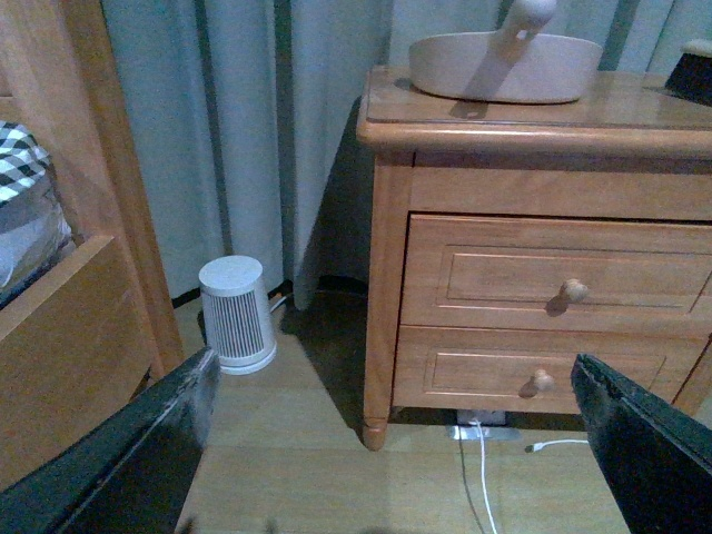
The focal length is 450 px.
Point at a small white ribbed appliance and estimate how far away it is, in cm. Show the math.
Position in the image: (236, 315)
Opposite edges: (229, 256), (246, 374)
Size in pixels = √((246 − 229)² + (374 − 256)²) = 119 px
Real size ≈ 22.5 cm
Distance = focal length × real size ÷ size in pixels = 450 × 22.5 ÷ 119 = 85.1 cm
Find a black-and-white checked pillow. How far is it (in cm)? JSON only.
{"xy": [22, 167], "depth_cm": 36.9}
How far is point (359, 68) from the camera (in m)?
0.754
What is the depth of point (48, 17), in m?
0.364
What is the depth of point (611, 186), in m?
0.422
